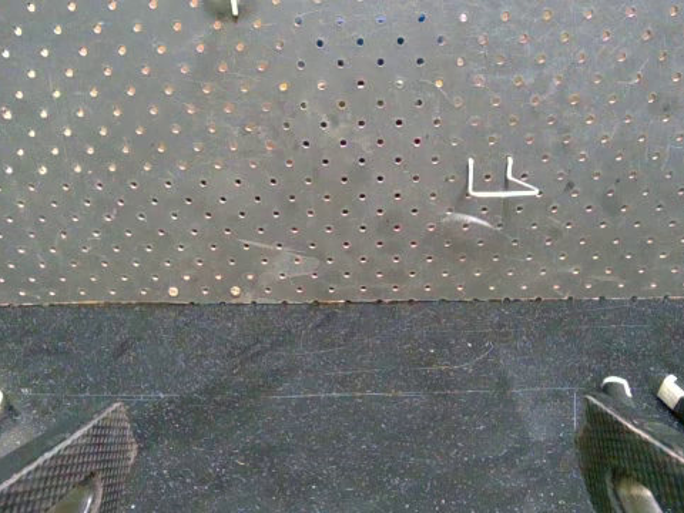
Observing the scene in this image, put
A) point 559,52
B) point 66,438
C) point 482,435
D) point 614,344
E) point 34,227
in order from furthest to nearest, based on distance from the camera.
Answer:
1. point 34,227
2. point 614,344
3. point 559,52
4. point 482,435
5. point 66,438

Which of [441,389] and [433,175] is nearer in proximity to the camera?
[441,389]

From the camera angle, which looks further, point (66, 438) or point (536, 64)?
point (536, 64)

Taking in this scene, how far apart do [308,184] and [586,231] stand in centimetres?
21.2

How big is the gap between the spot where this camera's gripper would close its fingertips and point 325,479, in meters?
0.173

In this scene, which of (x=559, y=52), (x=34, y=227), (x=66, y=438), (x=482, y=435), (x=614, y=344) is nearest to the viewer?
(x=66, y=438)

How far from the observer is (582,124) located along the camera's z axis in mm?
312

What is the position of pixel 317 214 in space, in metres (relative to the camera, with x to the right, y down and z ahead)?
(-0.019, -0.031, 0.347)

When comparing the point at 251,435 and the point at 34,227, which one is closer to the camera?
the point at 251,435

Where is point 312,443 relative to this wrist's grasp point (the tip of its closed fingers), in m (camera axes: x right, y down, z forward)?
(-0.017, 0.072, 0.170)

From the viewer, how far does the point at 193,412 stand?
0.289m

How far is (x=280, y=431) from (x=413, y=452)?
7.9cm

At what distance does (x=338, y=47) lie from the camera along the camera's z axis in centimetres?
29.5

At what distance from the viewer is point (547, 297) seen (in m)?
0.373

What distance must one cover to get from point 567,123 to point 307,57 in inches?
7.11

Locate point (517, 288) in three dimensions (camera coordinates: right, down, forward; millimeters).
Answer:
(142, 26, 371)

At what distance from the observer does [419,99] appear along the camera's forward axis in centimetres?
30.8

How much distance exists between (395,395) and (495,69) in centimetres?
22.0

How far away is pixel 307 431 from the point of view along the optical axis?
10.81 inches

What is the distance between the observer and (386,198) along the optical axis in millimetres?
340

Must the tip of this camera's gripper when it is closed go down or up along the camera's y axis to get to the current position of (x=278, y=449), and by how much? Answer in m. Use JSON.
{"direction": "down", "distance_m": 0.075}

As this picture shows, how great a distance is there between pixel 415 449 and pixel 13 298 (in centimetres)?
34.9

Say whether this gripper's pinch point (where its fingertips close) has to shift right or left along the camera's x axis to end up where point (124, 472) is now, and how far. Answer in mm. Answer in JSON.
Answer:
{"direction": "left", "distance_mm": 47}

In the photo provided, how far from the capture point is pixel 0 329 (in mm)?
362

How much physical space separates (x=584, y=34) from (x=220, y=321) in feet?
1.061

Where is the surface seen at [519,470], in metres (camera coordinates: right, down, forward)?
(0.095, 0.115, 0.247)

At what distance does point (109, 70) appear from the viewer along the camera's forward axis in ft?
0.995
